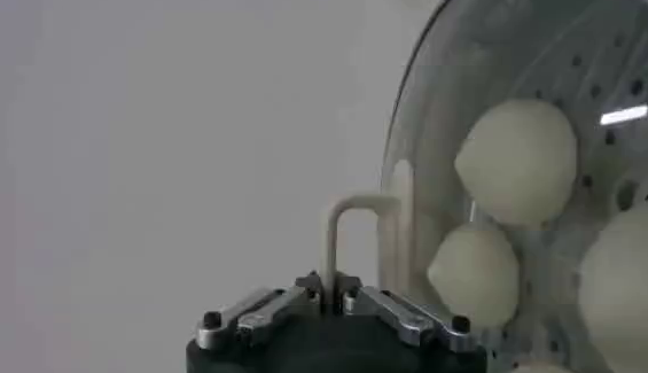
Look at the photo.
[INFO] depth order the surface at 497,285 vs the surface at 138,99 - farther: The surface at 138,99
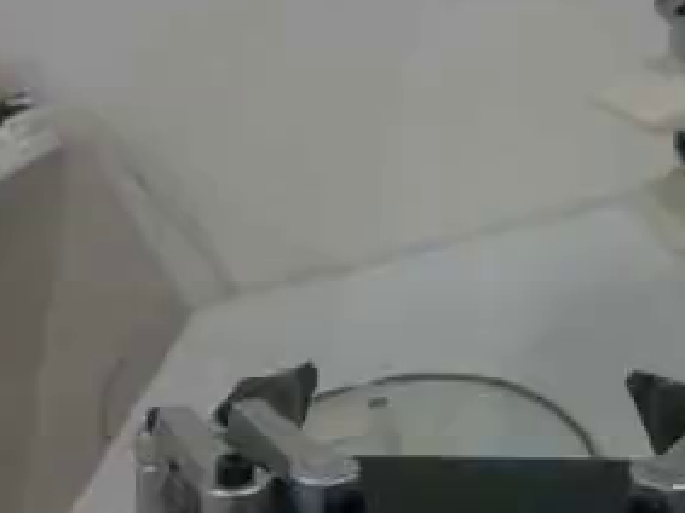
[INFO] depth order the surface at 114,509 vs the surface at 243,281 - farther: The surface at 243,281
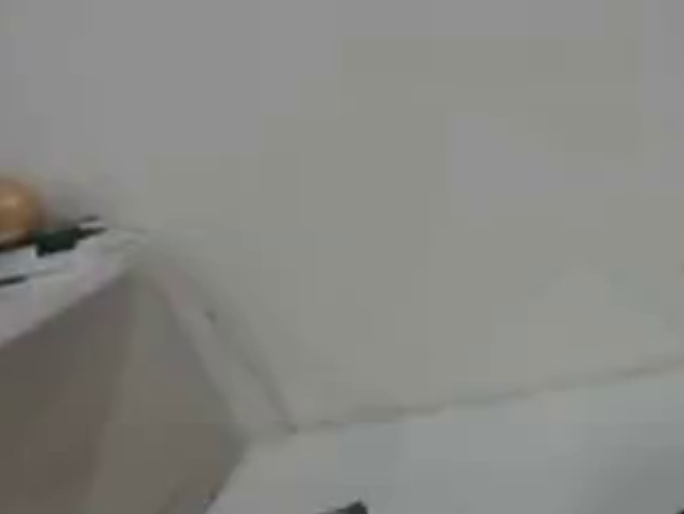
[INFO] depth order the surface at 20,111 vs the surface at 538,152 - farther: The surface at 20,111
